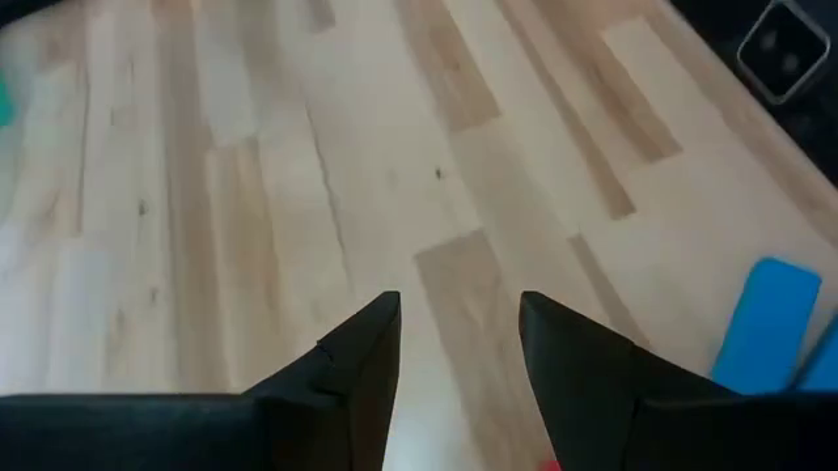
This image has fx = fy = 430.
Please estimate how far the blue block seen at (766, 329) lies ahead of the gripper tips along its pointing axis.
Around 75 mm to go.
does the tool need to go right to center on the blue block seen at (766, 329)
yes
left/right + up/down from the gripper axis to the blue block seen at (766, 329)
Shift 151 mm to the right and 51 mm down.
